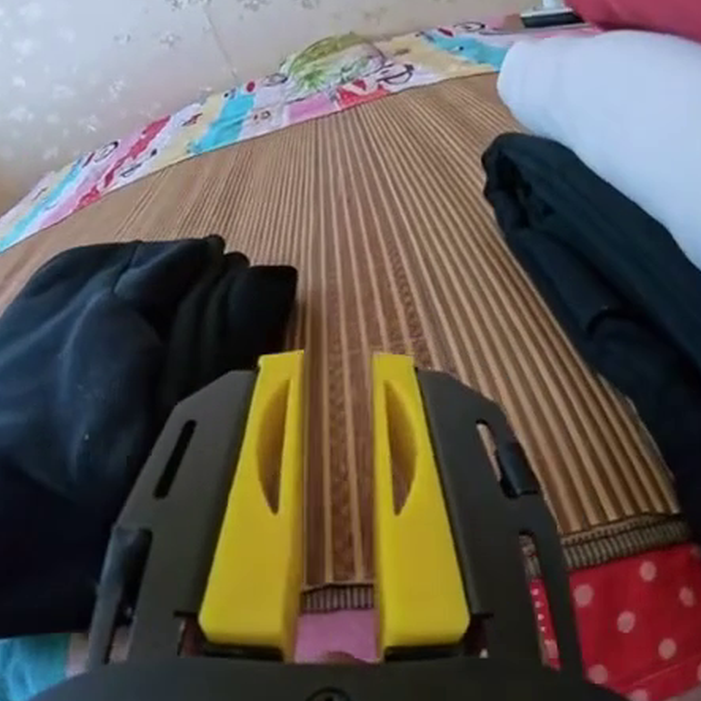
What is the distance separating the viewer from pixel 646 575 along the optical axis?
6.01 inches

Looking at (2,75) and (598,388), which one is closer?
(598,388)

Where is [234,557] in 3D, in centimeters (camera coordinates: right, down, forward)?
(-1.9, 3.4, 6.7)

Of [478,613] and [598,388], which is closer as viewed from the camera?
[478,613]

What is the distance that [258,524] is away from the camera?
0.236 ft

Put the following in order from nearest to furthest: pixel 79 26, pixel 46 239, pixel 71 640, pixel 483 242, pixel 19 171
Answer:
pixel 71 640
pixel 483 242
pixel 46 239
pixel 79 26
pixel 19 171

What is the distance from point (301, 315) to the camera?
1.157 feet

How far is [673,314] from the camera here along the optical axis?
175 mm

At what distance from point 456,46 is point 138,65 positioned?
1186 millimetres

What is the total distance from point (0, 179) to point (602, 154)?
2.36 metres

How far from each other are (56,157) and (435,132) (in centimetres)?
181.3

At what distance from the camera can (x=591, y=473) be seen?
0.631 feet

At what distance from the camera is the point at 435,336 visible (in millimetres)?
290

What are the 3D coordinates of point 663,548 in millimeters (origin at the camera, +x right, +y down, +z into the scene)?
(142, 86, 158)

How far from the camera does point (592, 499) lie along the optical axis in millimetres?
183

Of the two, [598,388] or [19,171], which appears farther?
[19,171]

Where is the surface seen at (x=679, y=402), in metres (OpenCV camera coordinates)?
(0.154, 0.023, 0.174)

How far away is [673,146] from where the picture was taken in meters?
0.14

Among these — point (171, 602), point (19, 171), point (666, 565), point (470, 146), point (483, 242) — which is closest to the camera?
point (171, 602)

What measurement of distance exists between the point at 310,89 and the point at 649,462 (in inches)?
50.00

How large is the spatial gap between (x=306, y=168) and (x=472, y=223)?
0.33 m

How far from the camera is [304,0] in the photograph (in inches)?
52.28

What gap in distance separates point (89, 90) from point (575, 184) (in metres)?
1.94
